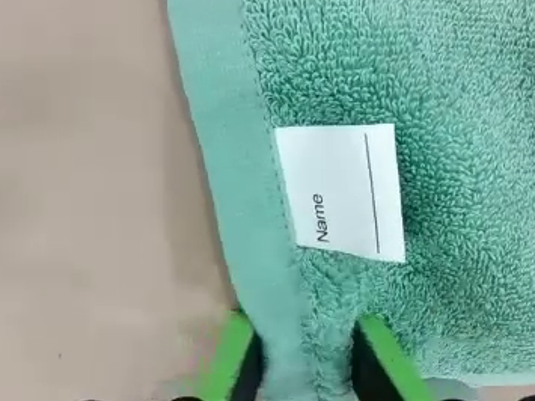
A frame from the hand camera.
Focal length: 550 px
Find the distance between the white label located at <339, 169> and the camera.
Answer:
0.127 m
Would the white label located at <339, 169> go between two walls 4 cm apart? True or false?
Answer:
true
